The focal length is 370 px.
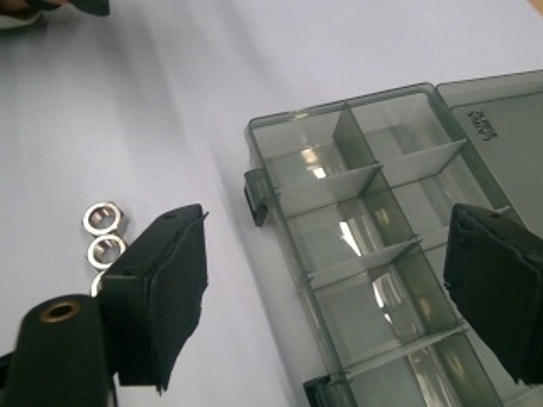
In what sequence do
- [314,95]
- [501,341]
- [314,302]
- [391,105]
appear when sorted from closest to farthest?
[501,341] → [314,302] → [391,105] → [314,95]

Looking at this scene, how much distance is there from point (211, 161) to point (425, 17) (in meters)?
0.244

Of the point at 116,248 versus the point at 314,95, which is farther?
the point at 314,95

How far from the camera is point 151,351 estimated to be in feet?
0.210

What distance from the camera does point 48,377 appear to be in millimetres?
49

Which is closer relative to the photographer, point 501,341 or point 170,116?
point 501,341

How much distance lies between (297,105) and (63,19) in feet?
0.653

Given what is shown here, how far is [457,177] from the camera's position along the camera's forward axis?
0.256 metres

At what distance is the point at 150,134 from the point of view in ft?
0.851

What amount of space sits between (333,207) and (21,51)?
10.17 inches

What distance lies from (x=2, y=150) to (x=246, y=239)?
6.70 inches

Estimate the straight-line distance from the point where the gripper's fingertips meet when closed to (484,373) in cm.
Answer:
12.2

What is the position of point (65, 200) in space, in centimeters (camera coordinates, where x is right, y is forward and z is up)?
(-12.7, 23.5, 0.2)

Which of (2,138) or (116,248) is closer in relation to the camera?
(116,248)

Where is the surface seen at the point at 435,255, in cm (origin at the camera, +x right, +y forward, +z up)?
(10.6, 23.2, -3.3)

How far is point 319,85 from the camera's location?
0.945 ft

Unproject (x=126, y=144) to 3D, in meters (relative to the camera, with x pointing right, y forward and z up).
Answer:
(-0.098, 0.255, 0.040)

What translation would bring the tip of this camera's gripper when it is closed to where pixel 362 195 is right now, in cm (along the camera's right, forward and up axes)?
(4.5, 13.2, 1.2)

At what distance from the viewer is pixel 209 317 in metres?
0.210

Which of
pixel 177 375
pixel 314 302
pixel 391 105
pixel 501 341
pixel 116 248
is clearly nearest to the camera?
pixel 501 341

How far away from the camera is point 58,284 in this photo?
0.701ft

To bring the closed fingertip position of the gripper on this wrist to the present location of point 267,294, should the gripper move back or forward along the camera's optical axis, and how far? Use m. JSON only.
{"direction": "forward", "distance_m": 0.106}

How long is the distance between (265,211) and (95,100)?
0.509 feet

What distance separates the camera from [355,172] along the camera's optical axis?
207mm

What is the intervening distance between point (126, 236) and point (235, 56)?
16.3cm

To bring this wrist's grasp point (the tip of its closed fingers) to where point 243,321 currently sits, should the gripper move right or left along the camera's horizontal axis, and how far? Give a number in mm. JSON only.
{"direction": "left", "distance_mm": 31}

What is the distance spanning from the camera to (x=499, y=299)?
0.221 ft
